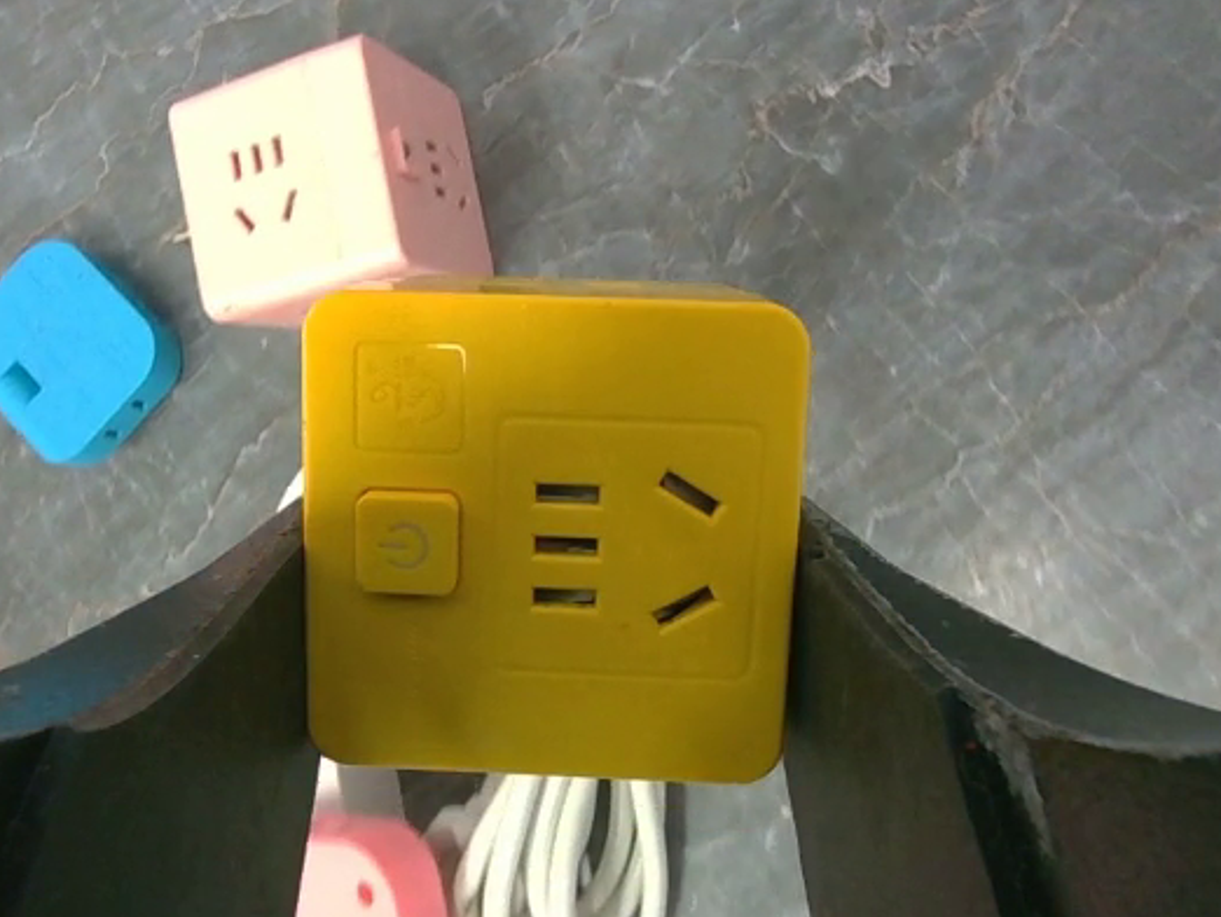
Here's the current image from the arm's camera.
Determine the physical width of the yellow cube socket near <557, 417>.

Approx. 6 cm.

Seen from the camera, which is farther off, the yellow cube socket near <557, 417> or the blue plug near <69, 352>?

The blue plug.

